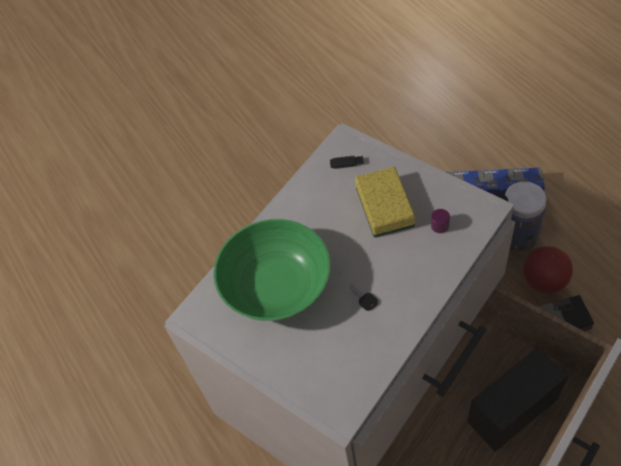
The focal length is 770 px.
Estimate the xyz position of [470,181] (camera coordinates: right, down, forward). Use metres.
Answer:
(0.291, -0.095, 1.412)

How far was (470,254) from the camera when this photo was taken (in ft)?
3.309

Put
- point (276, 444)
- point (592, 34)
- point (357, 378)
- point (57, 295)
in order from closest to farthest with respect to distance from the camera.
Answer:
1. point (357, 378)
2. point (276, 444)
3. point (57, 295)
4. point (592, 34)

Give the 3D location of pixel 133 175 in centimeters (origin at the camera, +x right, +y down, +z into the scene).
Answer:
(-35.5, -11.6, 155.4)

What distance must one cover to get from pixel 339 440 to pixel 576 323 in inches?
21.44

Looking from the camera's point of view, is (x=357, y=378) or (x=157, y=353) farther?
(x=157, y=353)

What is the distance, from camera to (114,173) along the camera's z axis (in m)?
1.562

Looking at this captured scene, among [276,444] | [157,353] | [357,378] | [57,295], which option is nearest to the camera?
[357,378]

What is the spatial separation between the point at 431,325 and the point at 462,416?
0.301 meters

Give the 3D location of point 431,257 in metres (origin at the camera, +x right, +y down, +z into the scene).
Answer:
(0.158, 0.032, 1.012)

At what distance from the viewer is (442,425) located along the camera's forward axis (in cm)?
119.5

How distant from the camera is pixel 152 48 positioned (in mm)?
1755

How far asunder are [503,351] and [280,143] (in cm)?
61.0

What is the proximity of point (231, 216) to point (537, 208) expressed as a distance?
56.0cm

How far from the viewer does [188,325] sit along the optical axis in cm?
99.3

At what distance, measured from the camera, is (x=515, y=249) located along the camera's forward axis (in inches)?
53.54

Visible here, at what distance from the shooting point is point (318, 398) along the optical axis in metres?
0.921

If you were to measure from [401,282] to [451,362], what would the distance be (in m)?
0.314

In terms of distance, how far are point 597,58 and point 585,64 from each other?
0.030m

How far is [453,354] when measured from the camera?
1.258 m

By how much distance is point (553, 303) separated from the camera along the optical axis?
4.184ft

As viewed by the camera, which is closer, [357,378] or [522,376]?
[357,378]
